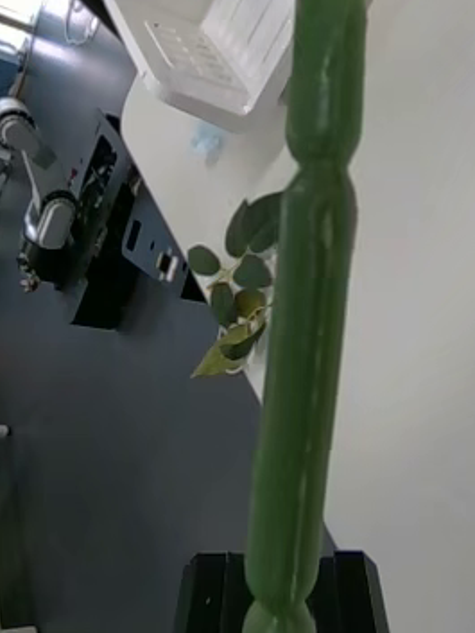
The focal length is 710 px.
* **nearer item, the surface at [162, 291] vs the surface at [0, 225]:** The surface at [162, 291]
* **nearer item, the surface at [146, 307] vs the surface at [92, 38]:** The surface at [146, 307]
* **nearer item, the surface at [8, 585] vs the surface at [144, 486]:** The surface at [144, 486]
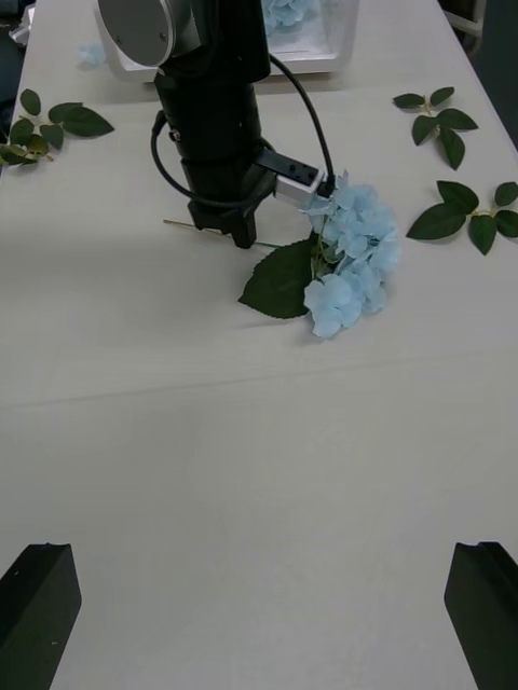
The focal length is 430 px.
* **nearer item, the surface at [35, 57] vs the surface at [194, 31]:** The surface at [194, 31]
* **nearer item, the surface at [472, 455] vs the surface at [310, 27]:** The surface at [472, 455]
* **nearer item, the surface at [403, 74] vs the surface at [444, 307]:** The surface at [444, 307]
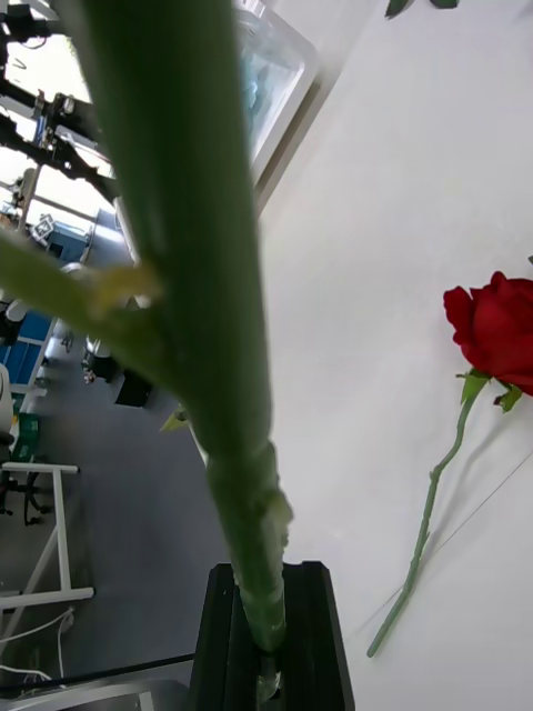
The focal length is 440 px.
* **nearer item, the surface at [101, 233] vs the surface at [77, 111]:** The surface at [77, 111]
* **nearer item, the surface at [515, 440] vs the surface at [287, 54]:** The surface at [515, 440]
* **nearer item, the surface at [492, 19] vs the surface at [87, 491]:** The surface at [492, 19]
